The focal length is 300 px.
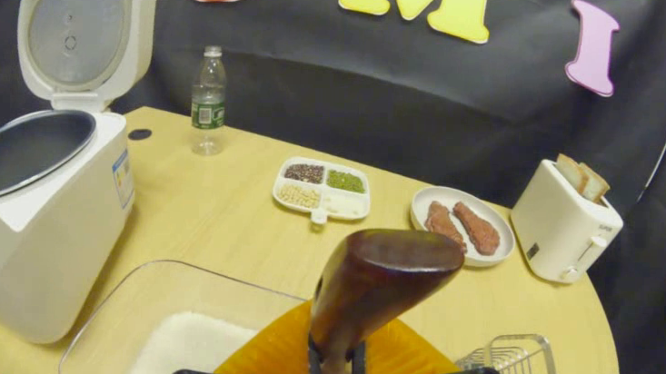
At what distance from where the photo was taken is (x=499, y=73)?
1.841ft

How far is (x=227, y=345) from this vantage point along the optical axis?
22.6 cm

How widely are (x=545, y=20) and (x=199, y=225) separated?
0.904 m

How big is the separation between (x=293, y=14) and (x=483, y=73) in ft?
1.544

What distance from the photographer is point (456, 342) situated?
274 millimetres

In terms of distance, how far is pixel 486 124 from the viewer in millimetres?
624

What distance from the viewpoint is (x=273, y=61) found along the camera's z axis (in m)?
0.627

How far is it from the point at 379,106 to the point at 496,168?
1.151ft

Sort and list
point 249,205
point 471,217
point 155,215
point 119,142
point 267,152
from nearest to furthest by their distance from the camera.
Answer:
point 119,142
point 155,215
point 249,205
point 471,217
point 267,152

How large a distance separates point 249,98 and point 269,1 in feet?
0.943

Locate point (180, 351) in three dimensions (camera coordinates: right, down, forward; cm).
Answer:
(-14.2, 17.4, 20.4)

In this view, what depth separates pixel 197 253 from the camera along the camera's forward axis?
1.066ft

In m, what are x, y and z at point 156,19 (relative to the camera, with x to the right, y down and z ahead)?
(-0.484, -0.525, 0.565)

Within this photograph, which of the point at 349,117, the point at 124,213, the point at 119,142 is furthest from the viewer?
the point at 349,117

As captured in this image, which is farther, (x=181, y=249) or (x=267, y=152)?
(x=267, y=152)

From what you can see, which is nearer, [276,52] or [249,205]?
[249,205]

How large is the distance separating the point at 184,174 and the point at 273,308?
0.315 meters

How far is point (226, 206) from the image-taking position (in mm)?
416

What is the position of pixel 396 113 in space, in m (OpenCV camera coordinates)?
(0.148, -0.195, 0.649)

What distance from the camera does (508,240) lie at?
0.440 meters

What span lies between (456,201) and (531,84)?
40.1 centimetres

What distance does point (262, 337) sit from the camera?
0.341ft

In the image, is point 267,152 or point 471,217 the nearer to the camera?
point 471,217
